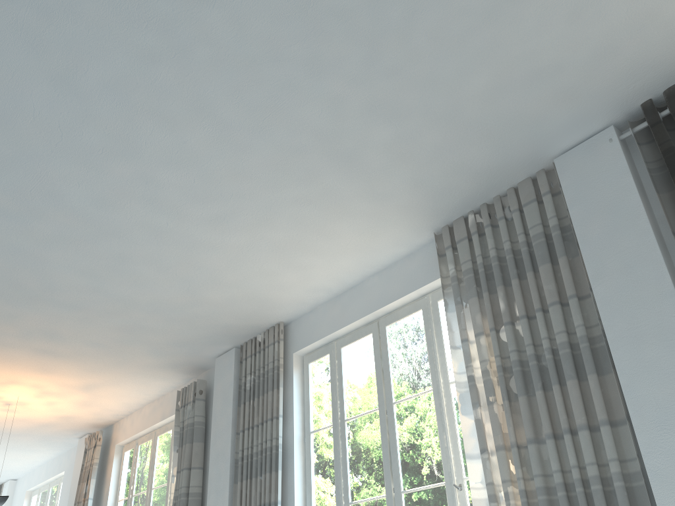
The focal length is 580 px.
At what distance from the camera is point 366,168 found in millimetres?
3508

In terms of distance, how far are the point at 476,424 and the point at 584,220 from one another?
1304 mm

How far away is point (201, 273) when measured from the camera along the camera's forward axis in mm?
4511

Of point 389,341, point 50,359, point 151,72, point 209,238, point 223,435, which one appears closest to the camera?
point 151,72

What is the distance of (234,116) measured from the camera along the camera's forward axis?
10.1ft

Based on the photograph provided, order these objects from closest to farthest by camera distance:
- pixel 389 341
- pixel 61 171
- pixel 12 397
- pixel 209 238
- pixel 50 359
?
pixel 61 171
pixel 209 238
pixel 389 341
pixel 50 359
pixel 12 397

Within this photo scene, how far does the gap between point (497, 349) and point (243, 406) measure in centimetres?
281

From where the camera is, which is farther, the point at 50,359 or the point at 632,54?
the point at 50,359

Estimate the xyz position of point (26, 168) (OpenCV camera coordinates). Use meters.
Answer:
(-1.79, -0.53, 3.36)

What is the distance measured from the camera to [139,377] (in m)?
6.48

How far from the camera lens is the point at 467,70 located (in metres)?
2.88

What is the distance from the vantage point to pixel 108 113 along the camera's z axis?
9.90ft

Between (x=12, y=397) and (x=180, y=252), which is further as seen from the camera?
(x=12, y=397)

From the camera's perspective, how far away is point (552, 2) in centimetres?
257

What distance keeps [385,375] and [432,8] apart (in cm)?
267

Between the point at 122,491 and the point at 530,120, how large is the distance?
6776mm

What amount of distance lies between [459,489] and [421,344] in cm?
103

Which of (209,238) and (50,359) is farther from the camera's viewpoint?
(50,359)

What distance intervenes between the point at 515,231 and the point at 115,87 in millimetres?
2445

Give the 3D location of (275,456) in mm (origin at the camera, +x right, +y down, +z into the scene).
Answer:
(-507, 1612, 4810)

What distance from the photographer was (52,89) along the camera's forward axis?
9.39 feet

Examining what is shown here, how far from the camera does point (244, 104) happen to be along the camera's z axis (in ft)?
9.86

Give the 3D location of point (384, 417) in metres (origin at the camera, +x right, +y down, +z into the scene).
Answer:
(0.34, 1.14, 4.25)
